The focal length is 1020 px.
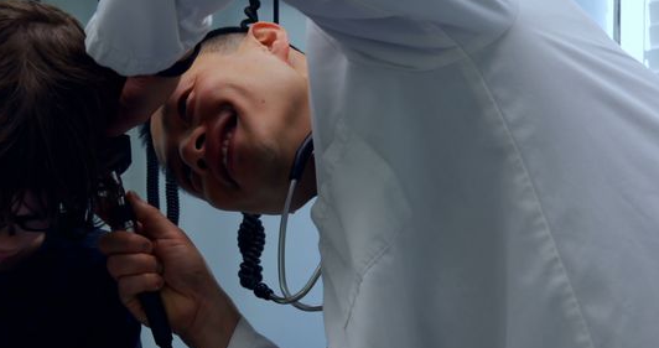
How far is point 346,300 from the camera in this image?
1050 millimetres

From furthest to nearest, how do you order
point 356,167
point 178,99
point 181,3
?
1. point 178,99
2. point 356,167
3. point 181,3

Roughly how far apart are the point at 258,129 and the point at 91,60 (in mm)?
213

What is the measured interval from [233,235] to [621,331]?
1.38 metres

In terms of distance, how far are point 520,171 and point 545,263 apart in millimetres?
88

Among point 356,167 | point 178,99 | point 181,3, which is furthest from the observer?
point 178,99

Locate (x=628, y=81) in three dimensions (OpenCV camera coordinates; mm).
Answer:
(299, -93, 1054)

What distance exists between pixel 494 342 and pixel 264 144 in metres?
0.36

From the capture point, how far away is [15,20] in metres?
1.12

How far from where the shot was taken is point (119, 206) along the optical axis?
122 cm

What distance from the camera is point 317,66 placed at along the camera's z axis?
109 cm

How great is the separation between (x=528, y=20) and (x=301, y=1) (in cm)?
24

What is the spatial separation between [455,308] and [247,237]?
1.69ft

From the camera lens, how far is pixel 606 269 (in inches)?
37.2

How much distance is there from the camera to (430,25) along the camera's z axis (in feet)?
2.94

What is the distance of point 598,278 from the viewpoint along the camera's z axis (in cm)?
94

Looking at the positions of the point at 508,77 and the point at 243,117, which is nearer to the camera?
the point at 508,77

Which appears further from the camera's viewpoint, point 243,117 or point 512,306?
point 243,117

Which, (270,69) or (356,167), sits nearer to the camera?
(356,167)

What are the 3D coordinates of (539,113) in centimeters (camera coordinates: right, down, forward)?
(19, -6, 97)

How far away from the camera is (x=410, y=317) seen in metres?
1.01

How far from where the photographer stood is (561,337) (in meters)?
0.96

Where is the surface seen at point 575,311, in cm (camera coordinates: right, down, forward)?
(22, 13, 95)
